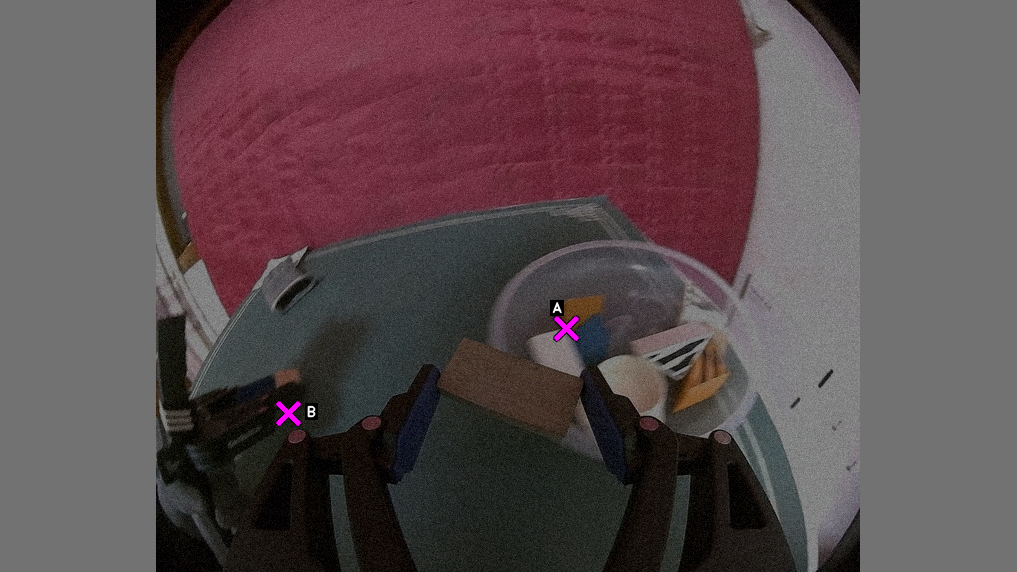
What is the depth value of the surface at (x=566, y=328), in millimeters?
216 mm
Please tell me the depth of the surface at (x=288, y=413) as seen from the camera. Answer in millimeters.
183 mm
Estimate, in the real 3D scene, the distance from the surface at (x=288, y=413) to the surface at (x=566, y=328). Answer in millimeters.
281 mm
